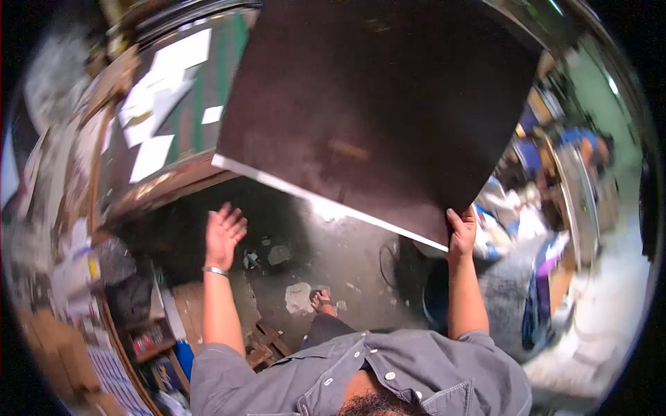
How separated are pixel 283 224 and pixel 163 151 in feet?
2.739

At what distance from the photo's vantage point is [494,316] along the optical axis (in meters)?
0.585

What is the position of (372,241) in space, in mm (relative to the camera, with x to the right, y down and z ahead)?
(286, 211, 1333)

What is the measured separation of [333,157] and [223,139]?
0.248 meters

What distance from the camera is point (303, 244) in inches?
50.28

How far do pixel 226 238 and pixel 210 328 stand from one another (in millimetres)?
227

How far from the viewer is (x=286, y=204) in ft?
4.270

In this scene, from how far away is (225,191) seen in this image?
1.289 meters

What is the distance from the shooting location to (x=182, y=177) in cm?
55.9

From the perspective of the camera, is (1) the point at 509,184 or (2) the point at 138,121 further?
(1) the point at 509,184

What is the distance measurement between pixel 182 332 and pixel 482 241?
1672 millimetres

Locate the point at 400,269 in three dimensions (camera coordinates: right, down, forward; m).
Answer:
(0.465, 0.384, 1.270)

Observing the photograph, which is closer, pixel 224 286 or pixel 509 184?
pixel 224 286

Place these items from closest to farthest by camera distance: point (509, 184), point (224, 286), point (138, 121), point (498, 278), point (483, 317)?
point (483, 317) → point (224, 286) → point (138, 121) → point (498, 278) → point (509, 184)

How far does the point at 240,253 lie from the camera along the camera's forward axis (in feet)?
3.996

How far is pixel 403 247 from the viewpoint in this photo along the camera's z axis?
4.207 feet

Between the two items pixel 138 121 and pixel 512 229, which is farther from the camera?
pixel 512 229

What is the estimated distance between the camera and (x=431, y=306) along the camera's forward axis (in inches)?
45.51

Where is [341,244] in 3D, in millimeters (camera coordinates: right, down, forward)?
(90, 226, 1325)

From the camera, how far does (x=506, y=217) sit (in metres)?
0.723

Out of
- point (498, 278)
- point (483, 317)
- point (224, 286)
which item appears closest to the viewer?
point (483, 317)

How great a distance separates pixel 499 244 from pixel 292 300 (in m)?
1.139

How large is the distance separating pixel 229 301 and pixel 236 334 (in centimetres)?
7.7
